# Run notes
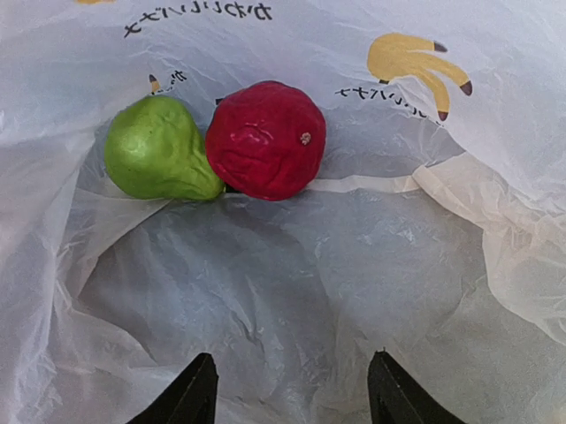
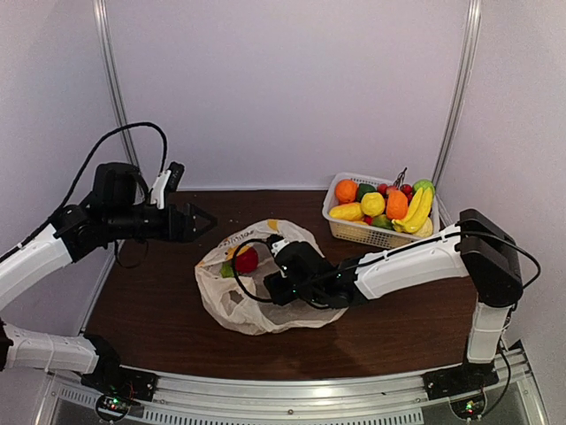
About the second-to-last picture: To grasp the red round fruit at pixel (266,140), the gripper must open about 2.7in.
